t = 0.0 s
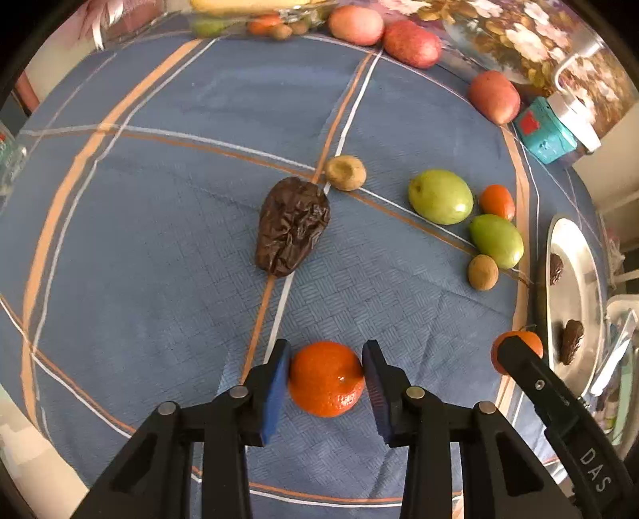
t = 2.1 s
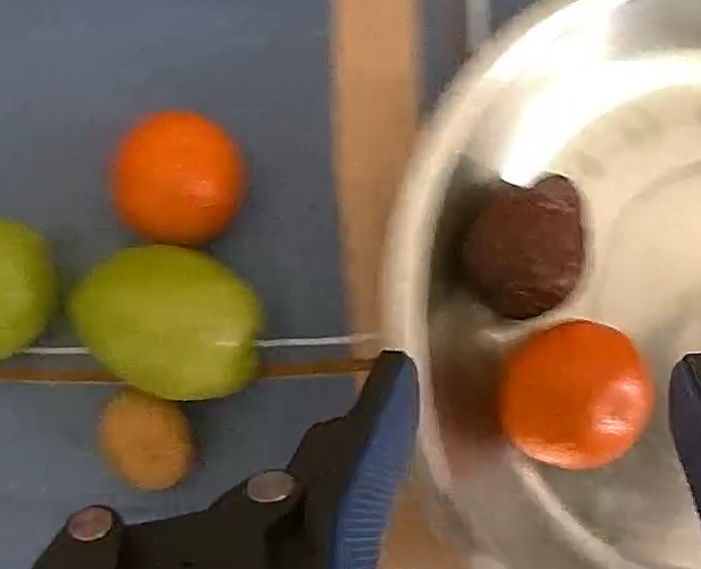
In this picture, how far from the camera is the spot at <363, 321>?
0.175m

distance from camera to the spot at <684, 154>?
0.182m

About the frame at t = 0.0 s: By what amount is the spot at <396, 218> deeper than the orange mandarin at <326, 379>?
0.050m

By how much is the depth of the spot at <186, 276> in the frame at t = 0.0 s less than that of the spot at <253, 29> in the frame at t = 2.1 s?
0.058m

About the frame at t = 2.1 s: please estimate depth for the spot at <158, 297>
0.147m

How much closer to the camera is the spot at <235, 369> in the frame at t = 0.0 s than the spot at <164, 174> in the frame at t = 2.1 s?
0.031m

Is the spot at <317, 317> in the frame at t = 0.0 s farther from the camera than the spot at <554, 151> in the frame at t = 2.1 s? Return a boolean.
false

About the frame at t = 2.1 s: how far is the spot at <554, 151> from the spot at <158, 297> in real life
0.119m

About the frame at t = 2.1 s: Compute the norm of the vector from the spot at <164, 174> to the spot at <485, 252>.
0.084m

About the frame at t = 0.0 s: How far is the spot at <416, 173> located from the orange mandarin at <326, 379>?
0.159m

